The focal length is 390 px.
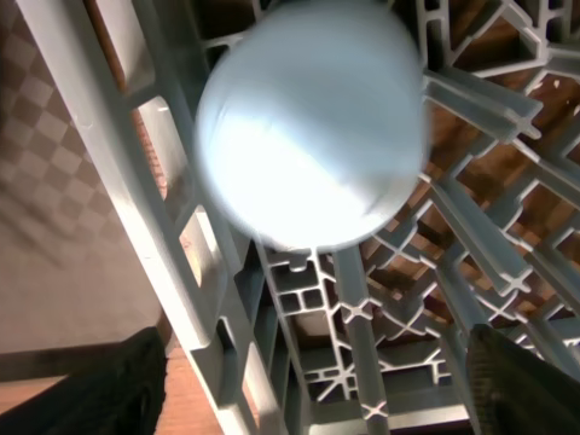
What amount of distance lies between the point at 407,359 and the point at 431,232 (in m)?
0.086

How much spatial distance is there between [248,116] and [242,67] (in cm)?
1.1

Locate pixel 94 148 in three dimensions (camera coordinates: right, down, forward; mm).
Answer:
(-48, -17, 98)

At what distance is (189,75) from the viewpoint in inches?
5.72

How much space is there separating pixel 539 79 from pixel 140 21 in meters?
0.160

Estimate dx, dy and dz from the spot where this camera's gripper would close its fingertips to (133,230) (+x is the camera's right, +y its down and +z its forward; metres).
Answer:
(-0.047, -0.031, 0.014)

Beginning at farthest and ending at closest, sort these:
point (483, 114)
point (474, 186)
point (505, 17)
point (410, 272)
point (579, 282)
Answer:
1. point (410, 272)
2. point (474, 186)
3. point (579, 282)
4. point (505, 17)
5. point (483, 114)

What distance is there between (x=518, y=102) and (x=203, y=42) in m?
0.123

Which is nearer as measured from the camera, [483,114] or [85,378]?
[85,378]

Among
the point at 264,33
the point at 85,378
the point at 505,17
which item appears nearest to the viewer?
the point at 85,378

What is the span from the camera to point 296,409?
9.41 inches

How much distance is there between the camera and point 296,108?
3.38 inches

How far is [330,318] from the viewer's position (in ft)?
0.759

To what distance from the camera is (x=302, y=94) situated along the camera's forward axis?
3.34 inches

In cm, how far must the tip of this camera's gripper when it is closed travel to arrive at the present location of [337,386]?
18.3

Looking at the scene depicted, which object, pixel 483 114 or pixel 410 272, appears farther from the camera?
pixel 410 272

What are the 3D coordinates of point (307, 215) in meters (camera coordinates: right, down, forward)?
(0.005, 0.000, 0.098)

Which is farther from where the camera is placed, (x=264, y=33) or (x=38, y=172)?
(x=38, y=172)

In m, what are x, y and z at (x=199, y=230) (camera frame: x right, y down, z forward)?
(-0.034, 0.005, 0.151)

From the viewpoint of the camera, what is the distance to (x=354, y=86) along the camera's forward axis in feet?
0.273

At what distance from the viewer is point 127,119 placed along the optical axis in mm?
102

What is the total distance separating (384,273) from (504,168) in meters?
0.088

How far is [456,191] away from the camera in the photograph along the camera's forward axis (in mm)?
174

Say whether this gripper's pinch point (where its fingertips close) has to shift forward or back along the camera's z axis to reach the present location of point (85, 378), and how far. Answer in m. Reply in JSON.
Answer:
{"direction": "back", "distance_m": 0.026}

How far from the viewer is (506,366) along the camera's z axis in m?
0.073

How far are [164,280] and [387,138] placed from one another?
0.075 metres

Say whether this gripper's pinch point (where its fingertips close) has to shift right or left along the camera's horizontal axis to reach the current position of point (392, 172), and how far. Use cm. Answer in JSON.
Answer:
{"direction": "right", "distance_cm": 2.0}
